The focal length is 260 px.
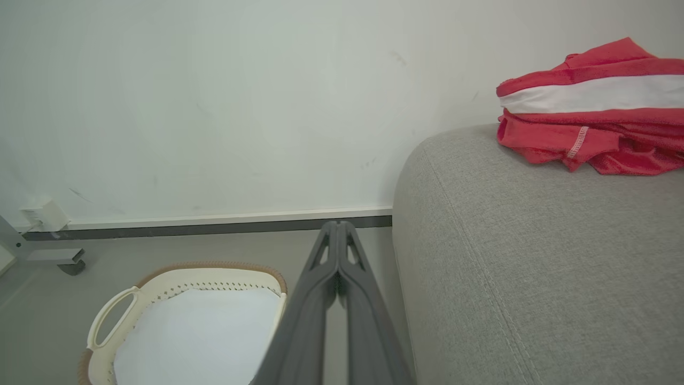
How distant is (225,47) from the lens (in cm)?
50.0

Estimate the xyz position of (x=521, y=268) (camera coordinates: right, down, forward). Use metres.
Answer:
(0.154, 0.048, 0.215)

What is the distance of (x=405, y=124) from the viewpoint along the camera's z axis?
1.913ft

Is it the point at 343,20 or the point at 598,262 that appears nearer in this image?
the point at 598,262

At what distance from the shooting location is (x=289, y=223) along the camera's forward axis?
77.5 cm

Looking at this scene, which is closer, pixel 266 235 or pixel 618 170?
pixel 618 170

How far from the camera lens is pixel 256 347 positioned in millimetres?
452

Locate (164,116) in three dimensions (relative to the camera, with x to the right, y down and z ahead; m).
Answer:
(-0.404, -0.222, 0.590)

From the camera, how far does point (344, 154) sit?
2.082 ft

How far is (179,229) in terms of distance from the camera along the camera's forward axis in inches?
31.75

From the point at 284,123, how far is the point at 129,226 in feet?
2.04

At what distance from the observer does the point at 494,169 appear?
12.47 inches

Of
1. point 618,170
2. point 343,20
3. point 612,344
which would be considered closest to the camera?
point 612,344

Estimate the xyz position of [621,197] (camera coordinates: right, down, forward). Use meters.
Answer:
(0.269, -0.015, 0.232)

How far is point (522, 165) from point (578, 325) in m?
0.20

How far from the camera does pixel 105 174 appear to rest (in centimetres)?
69.6

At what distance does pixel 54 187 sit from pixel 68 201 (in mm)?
53

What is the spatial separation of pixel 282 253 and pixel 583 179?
25.35 inches

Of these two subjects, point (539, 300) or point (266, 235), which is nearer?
point (539, 300)

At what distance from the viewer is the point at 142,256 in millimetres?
767

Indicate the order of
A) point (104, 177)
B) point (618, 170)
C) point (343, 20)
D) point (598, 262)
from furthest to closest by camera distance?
point (104, 177), point (343, 20), point (618, 170), point (598, 262)

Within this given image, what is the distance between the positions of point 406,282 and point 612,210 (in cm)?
25.4

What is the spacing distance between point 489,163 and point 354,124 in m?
0.33
